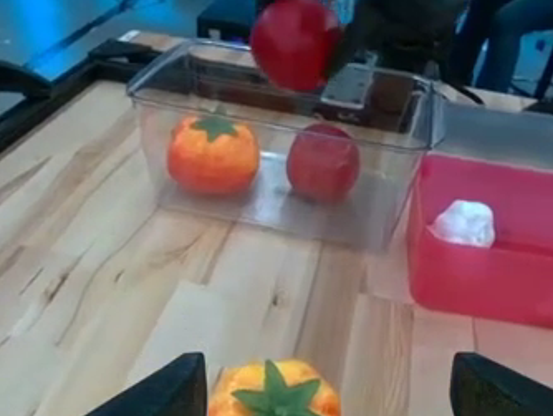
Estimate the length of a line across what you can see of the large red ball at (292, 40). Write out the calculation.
Physical span ≈ 5.7 cm
Endpoints: (254, 27), (329, 54)
Apparent span = sqrt((329 - 254)^2 + (54 - 27)^2) = 80 px
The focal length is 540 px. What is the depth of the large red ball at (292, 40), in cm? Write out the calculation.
Depth = focal length * physical span / apparent span = 540 * 5.7 / 80 = 38.5 cm
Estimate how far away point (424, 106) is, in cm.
47.7
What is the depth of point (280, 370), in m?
0.27
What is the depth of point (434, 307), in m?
0.40
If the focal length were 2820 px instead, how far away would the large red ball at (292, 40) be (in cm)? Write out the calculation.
Depth = focal length * physical span / apparent span = 2820 * 5.7 / 80 = 200.9 cm
